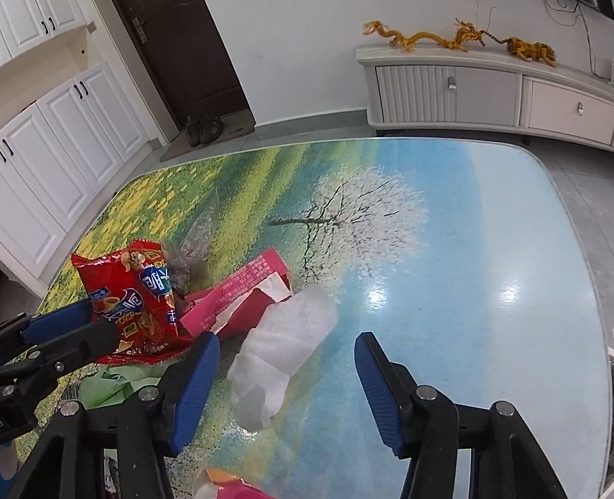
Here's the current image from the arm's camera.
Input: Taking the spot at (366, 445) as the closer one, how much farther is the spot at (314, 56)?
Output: It's 95.8 cm deeper.
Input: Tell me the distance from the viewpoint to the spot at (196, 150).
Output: It's roughly 164.3 cm from the lens.
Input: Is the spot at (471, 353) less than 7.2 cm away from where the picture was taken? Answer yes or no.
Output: no
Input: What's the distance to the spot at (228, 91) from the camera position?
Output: The depth is 181.6 cm.
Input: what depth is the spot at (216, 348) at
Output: Approximately 10.9 cm.
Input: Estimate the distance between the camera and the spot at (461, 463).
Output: 8.9 cm from the camera.
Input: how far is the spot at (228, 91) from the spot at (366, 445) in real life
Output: I get 220.8 cm.
